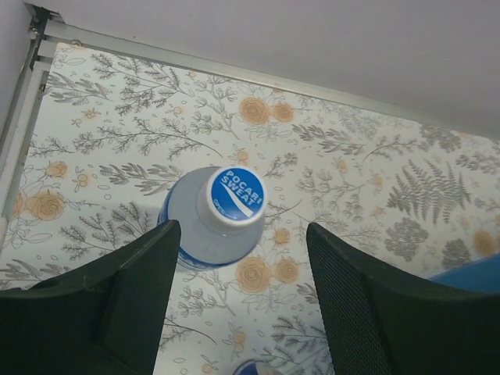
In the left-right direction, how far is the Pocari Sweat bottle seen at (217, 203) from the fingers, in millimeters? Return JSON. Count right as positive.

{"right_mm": -10}

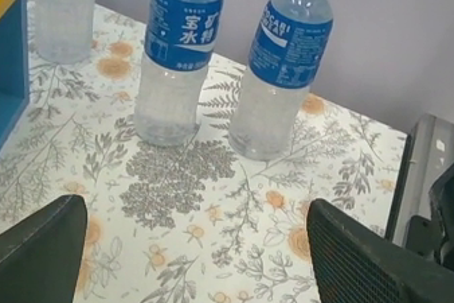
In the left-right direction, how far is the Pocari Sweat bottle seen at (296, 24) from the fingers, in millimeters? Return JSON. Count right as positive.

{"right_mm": 84}

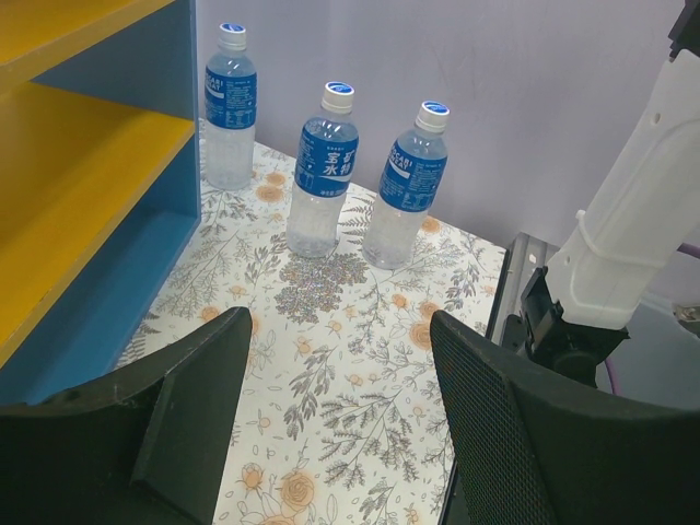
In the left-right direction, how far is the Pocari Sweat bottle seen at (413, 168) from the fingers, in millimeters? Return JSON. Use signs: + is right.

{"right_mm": 77}

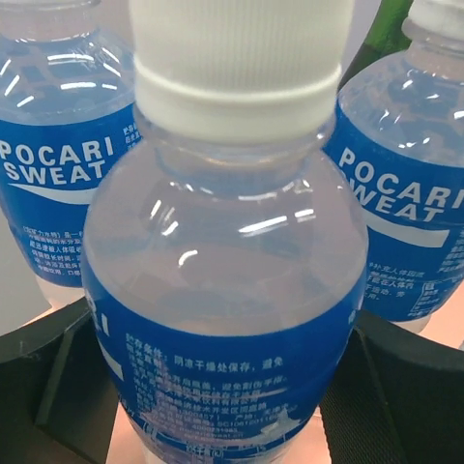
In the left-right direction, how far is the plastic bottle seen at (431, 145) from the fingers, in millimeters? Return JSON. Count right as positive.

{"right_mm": 56}

